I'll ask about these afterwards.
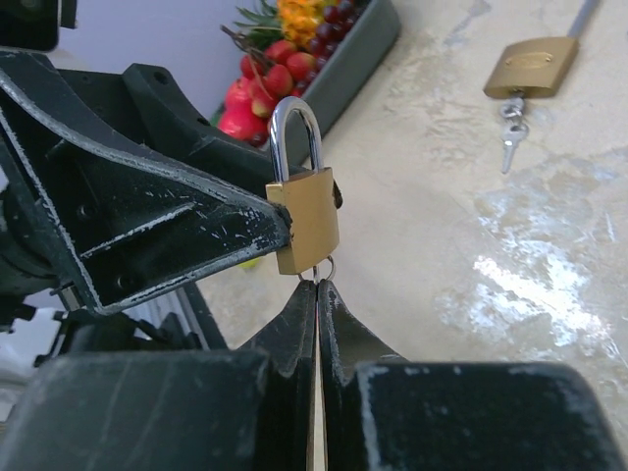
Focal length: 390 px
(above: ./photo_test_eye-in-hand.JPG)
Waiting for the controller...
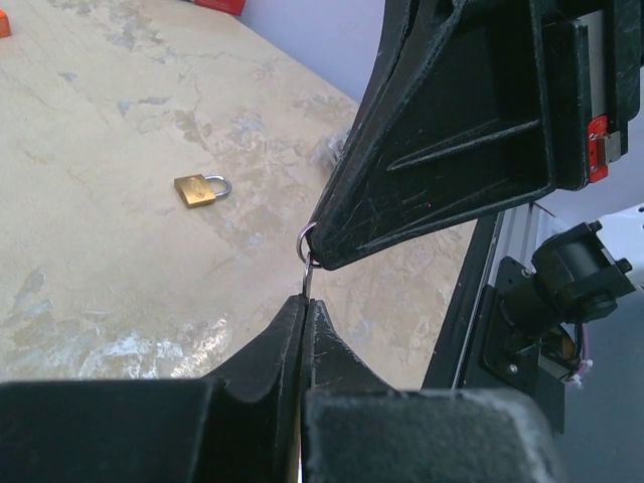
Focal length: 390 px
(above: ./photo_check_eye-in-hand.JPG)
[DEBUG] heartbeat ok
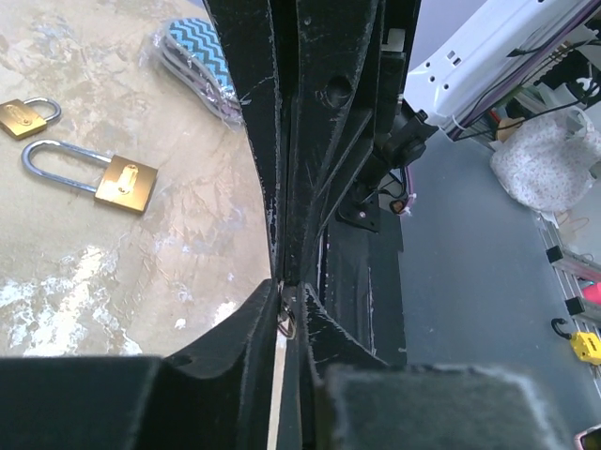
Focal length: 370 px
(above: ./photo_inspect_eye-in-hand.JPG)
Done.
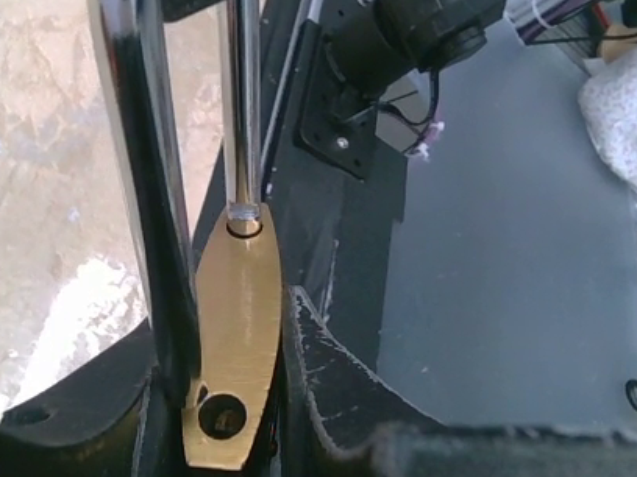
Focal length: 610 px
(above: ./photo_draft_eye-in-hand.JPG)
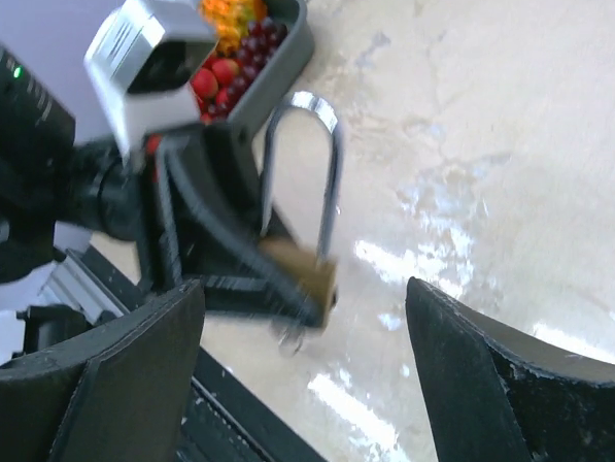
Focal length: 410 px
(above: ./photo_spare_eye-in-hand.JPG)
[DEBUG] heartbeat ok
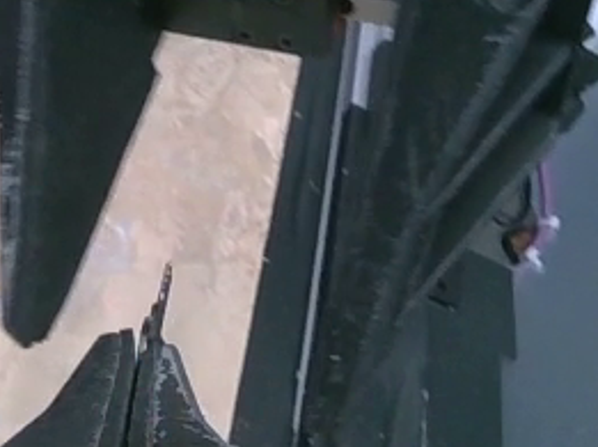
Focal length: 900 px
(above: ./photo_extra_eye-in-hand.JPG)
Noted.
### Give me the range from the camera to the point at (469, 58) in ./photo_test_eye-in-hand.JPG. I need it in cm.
37.1 cm

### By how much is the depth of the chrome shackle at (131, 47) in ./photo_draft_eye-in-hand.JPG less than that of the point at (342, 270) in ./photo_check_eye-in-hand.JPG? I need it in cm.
38.8 cm

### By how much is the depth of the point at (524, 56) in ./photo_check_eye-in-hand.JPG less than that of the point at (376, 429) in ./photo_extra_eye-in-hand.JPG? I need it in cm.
34.6 cm

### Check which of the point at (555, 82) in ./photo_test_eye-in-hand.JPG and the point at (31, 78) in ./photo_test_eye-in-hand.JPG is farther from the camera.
the point at (555, 82) in ./photo_test_eye-in-hand.JPG

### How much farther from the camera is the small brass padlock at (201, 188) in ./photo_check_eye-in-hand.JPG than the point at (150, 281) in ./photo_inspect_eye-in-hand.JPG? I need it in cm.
8.0 cm

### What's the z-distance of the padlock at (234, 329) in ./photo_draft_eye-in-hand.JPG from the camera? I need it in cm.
10.5 cm

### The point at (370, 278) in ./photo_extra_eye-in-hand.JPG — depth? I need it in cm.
13.6 cm

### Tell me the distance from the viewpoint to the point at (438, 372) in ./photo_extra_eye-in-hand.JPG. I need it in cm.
49.8 cm

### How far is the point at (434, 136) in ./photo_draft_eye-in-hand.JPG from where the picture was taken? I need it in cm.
55.5 cm

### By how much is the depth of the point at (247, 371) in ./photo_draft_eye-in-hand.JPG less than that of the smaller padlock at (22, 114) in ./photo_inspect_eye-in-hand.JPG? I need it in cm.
25.0 cm

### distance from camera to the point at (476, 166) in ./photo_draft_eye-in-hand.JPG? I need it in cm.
59.0 cm

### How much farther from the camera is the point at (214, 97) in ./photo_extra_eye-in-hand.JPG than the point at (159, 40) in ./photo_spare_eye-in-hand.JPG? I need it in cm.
35.9 cm

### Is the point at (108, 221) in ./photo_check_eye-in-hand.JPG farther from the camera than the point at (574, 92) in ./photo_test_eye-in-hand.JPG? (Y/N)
Y

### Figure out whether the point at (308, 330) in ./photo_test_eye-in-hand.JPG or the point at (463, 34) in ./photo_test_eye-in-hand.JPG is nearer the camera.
the point at (308, 330) in ./photo_test_eye-in-hand.JPG

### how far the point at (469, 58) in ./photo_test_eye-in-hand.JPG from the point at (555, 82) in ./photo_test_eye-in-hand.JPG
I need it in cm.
11.1 cm

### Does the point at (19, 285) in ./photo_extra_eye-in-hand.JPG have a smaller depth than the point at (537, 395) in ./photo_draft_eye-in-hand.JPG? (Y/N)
Y

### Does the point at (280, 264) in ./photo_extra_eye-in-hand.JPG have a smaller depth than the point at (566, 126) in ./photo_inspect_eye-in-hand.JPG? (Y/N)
Y

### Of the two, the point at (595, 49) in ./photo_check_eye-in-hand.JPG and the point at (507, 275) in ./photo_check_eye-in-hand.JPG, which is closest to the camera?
the point at (595, 49) in ./photo_check_eye-in-hand.JPG

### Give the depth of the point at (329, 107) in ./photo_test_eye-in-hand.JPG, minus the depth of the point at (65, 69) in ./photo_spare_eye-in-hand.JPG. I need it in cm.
-15.1 cm

